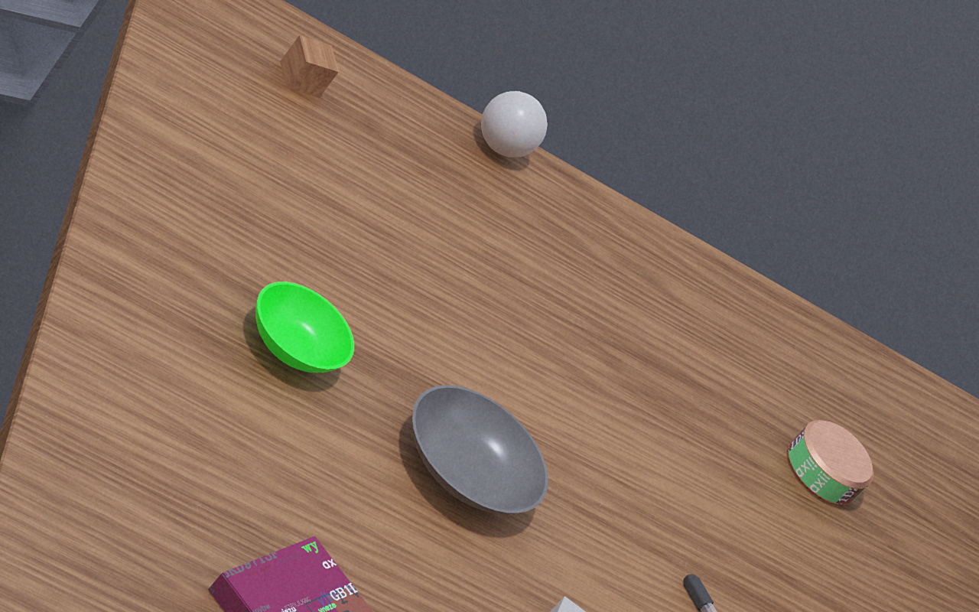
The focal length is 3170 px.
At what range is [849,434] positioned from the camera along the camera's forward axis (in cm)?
316.5

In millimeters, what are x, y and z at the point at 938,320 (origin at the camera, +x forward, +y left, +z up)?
(5175, -734, -23)

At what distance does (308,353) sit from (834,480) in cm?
59.2

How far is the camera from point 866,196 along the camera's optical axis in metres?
5.311

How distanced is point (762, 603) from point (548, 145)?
6.483 ft

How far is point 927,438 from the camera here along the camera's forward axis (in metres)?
3.312

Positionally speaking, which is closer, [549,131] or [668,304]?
[668,304]

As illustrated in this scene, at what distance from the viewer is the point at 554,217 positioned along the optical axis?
10.465 ft

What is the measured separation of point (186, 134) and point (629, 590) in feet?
1.922

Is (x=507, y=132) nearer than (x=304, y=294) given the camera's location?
No

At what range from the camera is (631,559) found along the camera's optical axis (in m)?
2.884

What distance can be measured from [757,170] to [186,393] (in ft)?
8.503

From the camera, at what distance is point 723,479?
10.012 ft

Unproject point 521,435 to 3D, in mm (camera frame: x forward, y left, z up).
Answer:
(2869, -29, -117)

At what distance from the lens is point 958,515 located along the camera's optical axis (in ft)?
10.656

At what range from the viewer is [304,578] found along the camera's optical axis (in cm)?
257.8

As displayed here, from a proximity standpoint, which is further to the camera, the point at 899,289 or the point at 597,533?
the point at 899,289
